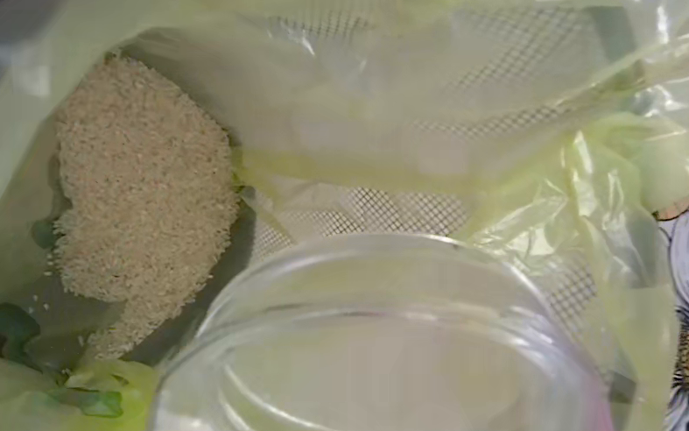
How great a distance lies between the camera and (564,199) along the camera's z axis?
195 mm

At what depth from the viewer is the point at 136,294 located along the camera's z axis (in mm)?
349

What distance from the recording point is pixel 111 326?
342 millimetres

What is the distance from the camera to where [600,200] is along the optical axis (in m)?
0.185

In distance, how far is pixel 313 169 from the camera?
0.304m

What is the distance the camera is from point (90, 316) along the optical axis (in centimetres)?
33.4

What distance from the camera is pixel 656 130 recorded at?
170 millimetres
